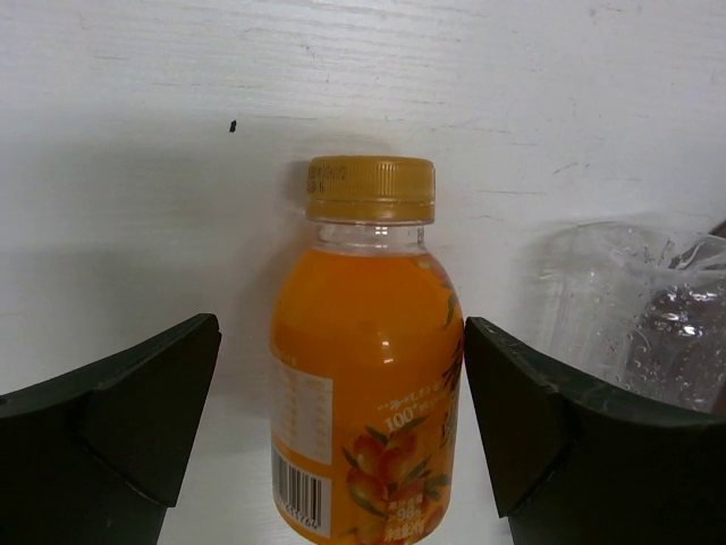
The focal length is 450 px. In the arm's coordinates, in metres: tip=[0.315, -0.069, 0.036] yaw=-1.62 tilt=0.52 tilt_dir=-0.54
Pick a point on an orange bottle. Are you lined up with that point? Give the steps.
Orange bottle: pixel (366, 343)
Where the gripper would land: (338, 326)
Offset right in the picture: about 0.000 m
Offset up in the picture: about 0.015 m, ignoring height (the point only appears below the landing spot because of the viewpoint)
Picture right, in the arm's axes = (cos(yaw), sin(yaw)) = (cos(-1.62), sin(-1.62)) = (-0.049, -0.999)
Picture up, in the arm's axes = (-sin(yaw), cos(yaw)) = (0.999, -0.049)
Move = offset right * picture right + offset up * picture up = 0.000 * (-0.049, -0.999) + 0.015 * (0.999, -0.049) = (0.015, -0.001) m
New position = tip + move = (0.315, -0.069) + (0.015, -0.001) = (0.330, -0.070) m
Distance to move = sqrt(0.015^2 + (-0.001)^2) = 0.015 m
Lined up (within 0.02 m)? 0.015 < 0.02, so yes
